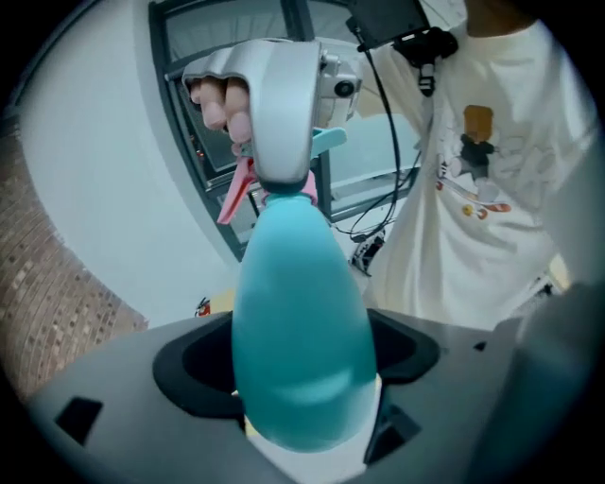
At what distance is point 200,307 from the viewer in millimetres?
921

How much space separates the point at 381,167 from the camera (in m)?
1.375

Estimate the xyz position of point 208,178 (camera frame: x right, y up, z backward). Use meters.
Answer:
(-0.643, 0.441, -0.839)

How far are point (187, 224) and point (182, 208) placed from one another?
0.098 meters

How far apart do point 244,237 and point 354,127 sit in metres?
1.542

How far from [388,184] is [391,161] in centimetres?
67.5

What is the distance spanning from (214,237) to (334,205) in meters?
1.383

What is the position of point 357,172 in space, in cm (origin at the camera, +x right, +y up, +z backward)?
(57.2, 70.7, -131.7)

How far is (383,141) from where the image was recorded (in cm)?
117.4

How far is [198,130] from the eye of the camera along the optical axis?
2.447 ft

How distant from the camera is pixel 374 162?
130.4 cm

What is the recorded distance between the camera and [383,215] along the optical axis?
1.625 metres

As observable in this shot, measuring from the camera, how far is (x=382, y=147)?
4.005ft

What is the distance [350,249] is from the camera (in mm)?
1556

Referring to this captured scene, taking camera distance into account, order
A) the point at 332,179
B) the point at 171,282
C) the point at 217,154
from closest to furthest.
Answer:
the point at 171,282, the point at 217,154, the point at 332,179

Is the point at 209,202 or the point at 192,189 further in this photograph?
the point at 209,202

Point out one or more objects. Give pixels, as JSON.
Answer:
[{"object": "pink trigger", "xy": [236, 195]}, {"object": "teal nozzle", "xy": [327, 142]}]

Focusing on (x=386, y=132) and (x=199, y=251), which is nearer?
(x=199, y=251)
